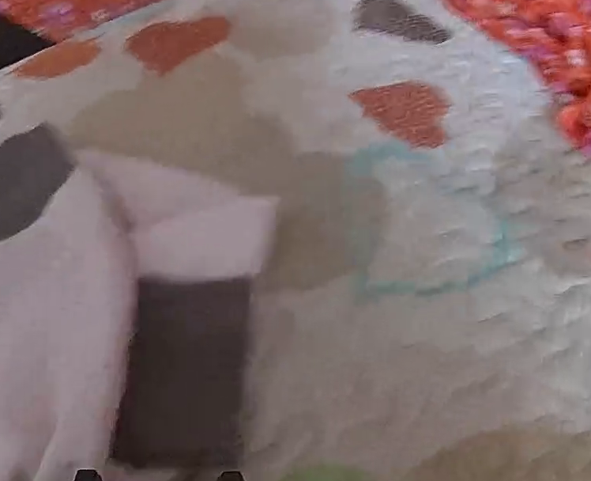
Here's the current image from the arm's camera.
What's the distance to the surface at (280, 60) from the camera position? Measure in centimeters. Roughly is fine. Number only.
31
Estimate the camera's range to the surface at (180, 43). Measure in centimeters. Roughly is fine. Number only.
35
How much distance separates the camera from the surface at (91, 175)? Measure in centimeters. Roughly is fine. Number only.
24
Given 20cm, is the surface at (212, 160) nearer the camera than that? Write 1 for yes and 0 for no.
0
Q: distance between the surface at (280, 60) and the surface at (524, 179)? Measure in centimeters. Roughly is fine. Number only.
17
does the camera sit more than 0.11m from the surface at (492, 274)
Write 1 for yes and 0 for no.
1
